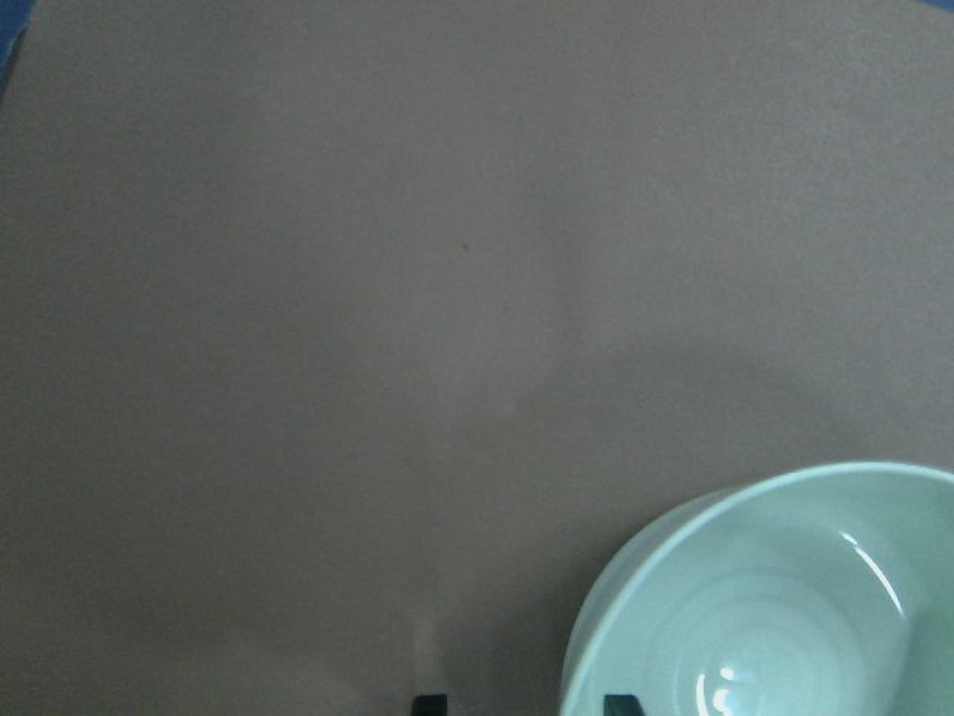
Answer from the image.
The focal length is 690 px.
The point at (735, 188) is 0.0 cm above the table.
